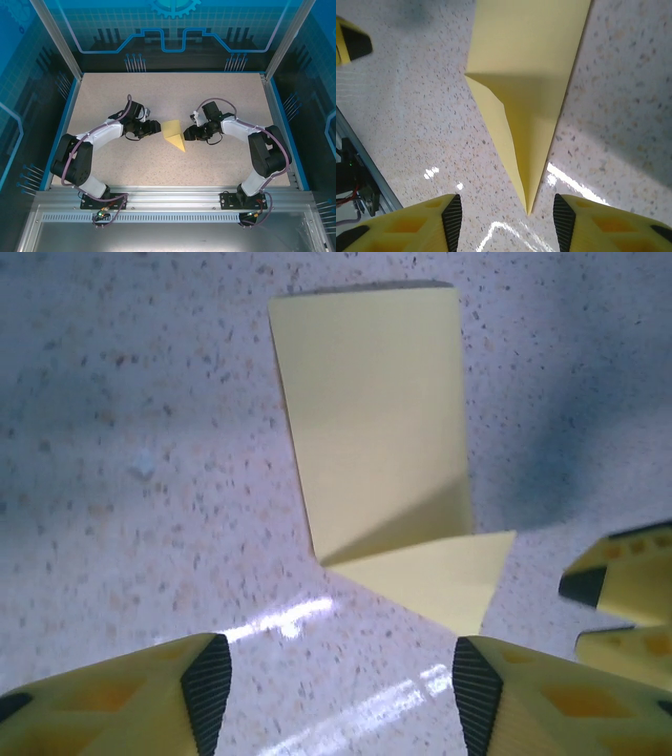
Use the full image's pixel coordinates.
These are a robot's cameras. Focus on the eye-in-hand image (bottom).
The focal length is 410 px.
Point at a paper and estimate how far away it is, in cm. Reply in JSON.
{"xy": [384, 441], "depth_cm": 18.0}
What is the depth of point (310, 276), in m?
0.148
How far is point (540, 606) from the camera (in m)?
0.283
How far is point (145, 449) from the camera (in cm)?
12.8
